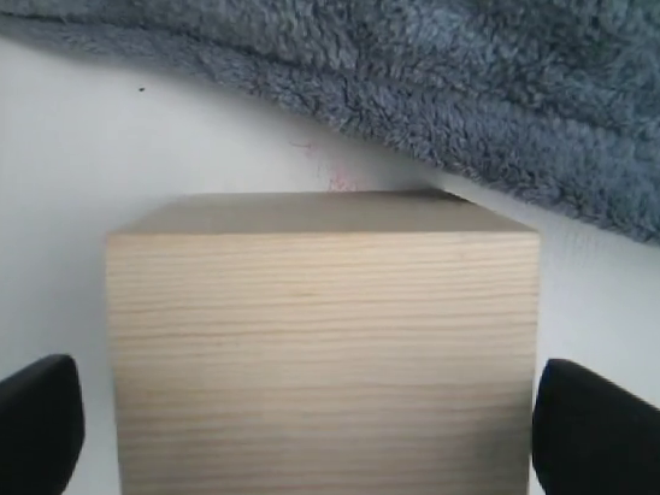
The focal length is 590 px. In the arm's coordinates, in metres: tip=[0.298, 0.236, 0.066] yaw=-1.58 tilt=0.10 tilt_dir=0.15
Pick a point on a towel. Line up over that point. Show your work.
Towel: at (459, 86)
Spot straight below the gripper: (308, 432)
Gap right in the picture ≈ 0.033 m
Gap up in the picture ≈ 0.069 m
Picture right, in the arm's axes = (cos(yaw), sin(yaw)) = (cos(-1.58), sin(-1.58)) = (-0.009, -1.000)
Picture up, in the arm's axes = (-sin(yaw), cos(yaw)) = (1.000, -0.009)
Move = gap right × picture right + gap up × picture up = 0.033 × (-0.009, -1.000) + 0.069 × (1.000, -0.009) = (0.069, -0.034) m
New position = tip + move = (0.298, 0.236) + (0.069, -0.034) = (0.367, 0.202) m
Length of the move = √(0.069² + (-0.034)²) = 0.077 m
Already lined up (within 0.02 m)? 0.077 ≥ 0.02, so no
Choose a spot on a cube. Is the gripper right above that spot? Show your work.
Cube: at (323, 387)
Spot straight below the gripper: (308, 432)
Gap right in the picture ≈ 0.003 m
Gap up in the picture ≈ 0.014 m
Picture right, in the arm's axes = (cos(yaw), sin(yaw)) = (cos(-1.58), sin(-1.58)) = (-0.009, -1.000)
Picture up, in the arm's axes = (-sin(yaw), cos(yaw)) = (1.000, -0.009)
Move = gap right × picture right + gap up × picture up = 0.003 × (-0.009, -1.000) + 0.014 × (1.000, -0.009) = (0.014, -0.003) m
New position = tip + move = (0.298, 0.236) + (0.014, -0.003) = (0.312, 0.233) m
Length of the move = √(0.014² + (-0.003)²) = 0.014 m
Lined up (within 0.02 m)? 0.014 < 0.02, so yes
